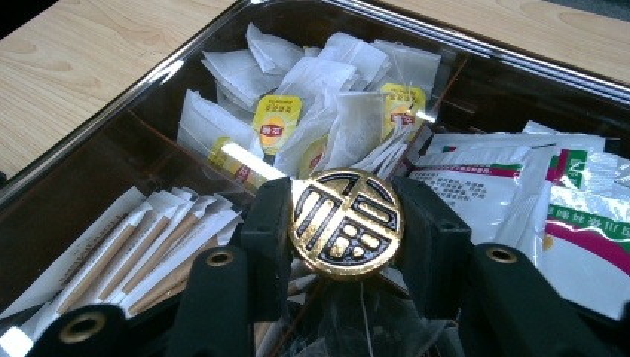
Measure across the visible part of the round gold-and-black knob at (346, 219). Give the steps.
Physical span ≈ 3.1 cm
Opposite edges: (346, 168), (346, 277)
Span in the image = 277 − 168 = 109 px
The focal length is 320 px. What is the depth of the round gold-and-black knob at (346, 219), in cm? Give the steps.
Depth = focal length × physical span ÷ span in the image = 320 × 3.1 ÷ 109 = 9.1 cm
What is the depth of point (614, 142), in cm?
14.3
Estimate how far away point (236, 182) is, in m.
0.143
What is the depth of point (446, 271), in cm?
7.2
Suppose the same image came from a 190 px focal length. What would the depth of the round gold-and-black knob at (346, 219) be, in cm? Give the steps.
Depth = focal length × physical span ÷ span in the image = 190 × 3.1 ÷ 109 = 5.4 cm
